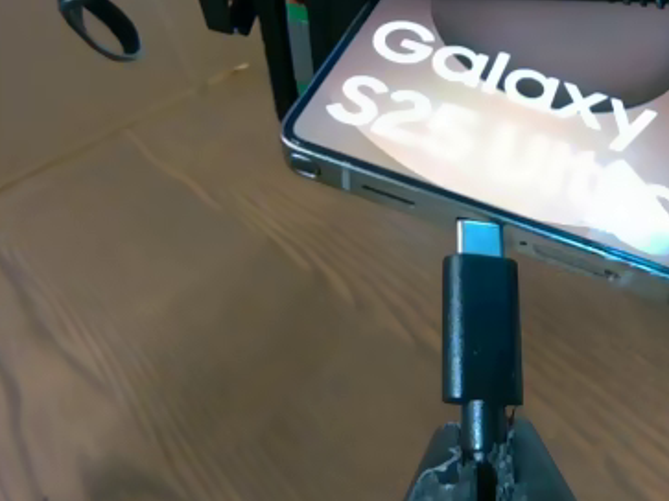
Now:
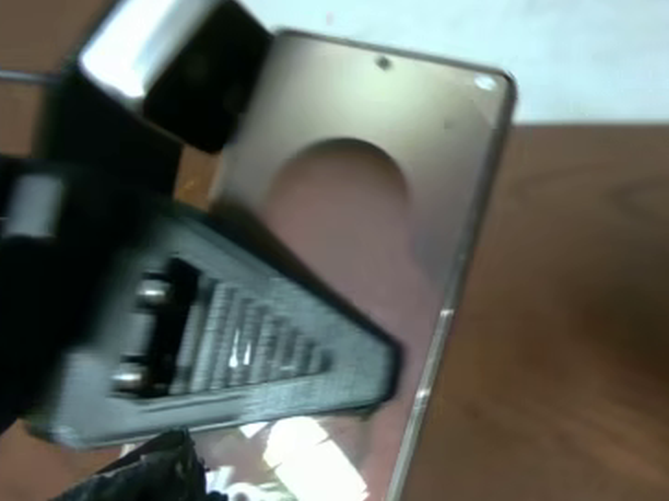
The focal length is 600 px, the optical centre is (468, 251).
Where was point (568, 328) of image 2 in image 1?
[636, 357]
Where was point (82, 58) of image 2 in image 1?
moved
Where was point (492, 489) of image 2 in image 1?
out of view
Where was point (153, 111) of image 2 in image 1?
moved
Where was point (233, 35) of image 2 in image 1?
moved
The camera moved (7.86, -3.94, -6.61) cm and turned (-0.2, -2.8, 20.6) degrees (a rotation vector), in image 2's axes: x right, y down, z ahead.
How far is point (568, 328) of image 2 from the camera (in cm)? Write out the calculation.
Match in image 1: (636, 357)
Lens distortion: small
Without the rotation = (636, 357) rotated by (0.2, 2.8, -20.6) degrees = (694, 284)
Disparity in x = 694 - 568 = 126 px
Pixels from centre = 694 - 468 = 226 px
Depth = (focal length * move right - pixels from centre * move ahead) / disparity = (600 * 7.86 - 226 * (-6.61)) / 126 = (4716 - (-1493.86)) / 126 = 6209.86 / 126 = 49.3 cm
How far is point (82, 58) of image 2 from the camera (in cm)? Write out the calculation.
Match in image 1: it moved, so can't triangulate
Estimated depth: about 16.2 cm
